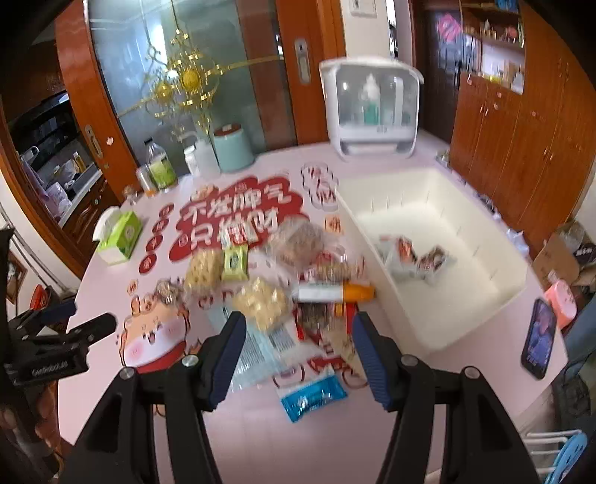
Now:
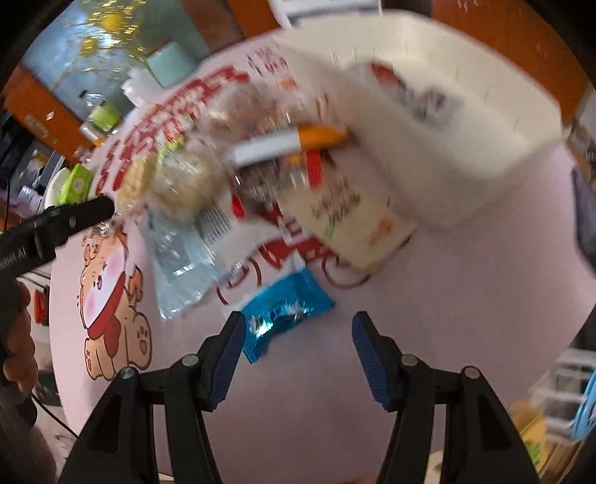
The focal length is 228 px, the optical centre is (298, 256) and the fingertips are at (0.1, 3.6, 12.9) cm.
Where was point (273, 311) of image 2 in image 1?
[310, 396]
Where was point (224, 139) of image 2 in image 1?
[287, 270]
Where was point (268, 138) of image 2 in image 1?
[322, 287]
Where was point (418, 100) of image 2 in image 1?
[423, 262]
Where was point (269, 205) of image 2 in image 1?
[315, 331]
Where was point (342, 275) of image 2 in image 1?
[353, 381]
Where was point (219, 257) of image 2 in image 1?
[284, 360]
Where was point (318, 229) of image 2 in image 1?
[344, 354]
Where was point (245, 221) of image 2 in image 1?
[303, 342]
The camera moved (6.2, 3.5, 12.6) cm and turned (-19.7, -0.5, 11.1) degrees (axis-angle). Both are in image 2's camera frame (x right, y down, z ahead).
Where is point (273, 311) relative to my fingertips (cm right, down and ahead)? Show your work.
Match in image 1: (310, 396)
Lens distortion: too large to triangulate
Depth by eye ~ 15.3 cm
Right of the camera = (x - centre x) * depth / focal length = (273 - 298) * 15.3 / 228 = -1.7 cm
Down from the camera = (y - centre y) * depth / focal length = (311 - 256) * 15.3 / 228 = 3.7 cm
Offset = (right, down, depth) - fingertips = (-1.7, 3.7, 15.3) - (0.1, 3.6, 12.9) = (-1.8, 0.1, 2.4) cm
Would the fingertips close on that exact spot? no
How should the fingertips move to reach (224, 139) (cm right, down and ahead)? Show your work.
Match in image 1: (287, 270)
Lens distortion: too large to triangulate
Depth by eye ~ 22.5 cm
Right of the camera ~ -8.4 cm
Down from the camera ~ -13.2 cm
Offset = (right, down, depth) - fingertips = (-8.4, -13.2, 22.5) - (0.1, 3.6, 12.9) = (-8.5, -16.8, 9.6) cm
Would the fingertips close on that exact spot? no
